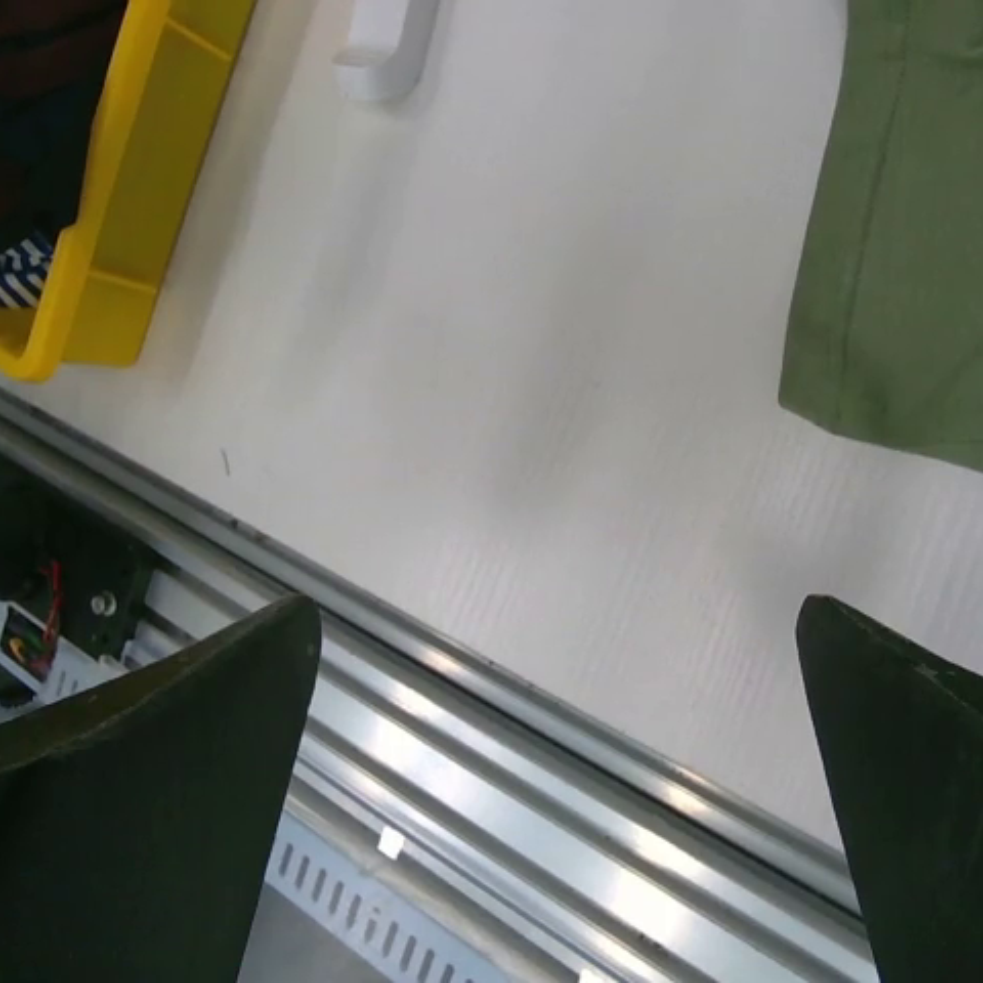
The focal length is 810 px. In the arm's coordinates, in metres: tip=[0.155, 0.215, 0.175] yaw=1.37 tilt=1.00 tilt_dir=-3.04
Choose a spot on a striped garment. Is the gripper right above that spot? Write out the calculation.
Striped garment: at (11, 281)
Spot straight below the gripper: (751, 576)
Error right in the picture ≈ -0.386 m
Error up in the picture ≈ 0.152 m
Picture right, in the arm's axes = (cos(yaw), sin(yaw)) = (cos(1.37), sin(1.37)) = (0.199, 0.980)
Picture up, in the arm's axes = (-sin(yaw), cos(yaw)) = (-0.980, 0.199)
Move = error right · picture right + error up · picture up = -0.386 · (0.199, 0.980) + 0.152 · (-0.980, 0.199) = (-0.226, -0.348) m
New position = tip + move = (0.155, 0.215) + (-0.226, -0.348) = (-0.071, -0.133) m
Length of the move = √((-0.226)² + (-0.348)²) = 0.415 m
Lined up (within 0.02 m)? 0.415 ≥ 0.02, so no
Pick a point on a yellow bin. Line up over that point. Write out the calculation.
Yellow bin: at (175, 56)
Spot straight below the gripper: (751, 576)
Error right in the picture ≈ -0.262 m
Error up in the picture ≈ 0.245 m
Picture right, in the arm's axes = (cos(yaw), sin(yaw)) = (cos(1.37), sin(1.37)) = (0.199, 0.980)
Picture up, in the arm's axes = (-sin(yaw), cos(yaw)) = (-0.980, 0.199)
Move = error right · picture right + error up · picture up = -0.262 · (0.199, 0.980) + 0.245 · (-0.980, 0.199) = (-0.292, -0.208) m
New position = tip + move = (0.155, 0.215) + (-0.292, -0.208) = (-0.137, 0.007) m
Length of the move = √((-0.292)² + (-0.208)²) = 0.359 m
Lined up already (within 0.02 m)? 0.359 ≥ 0.02, so no
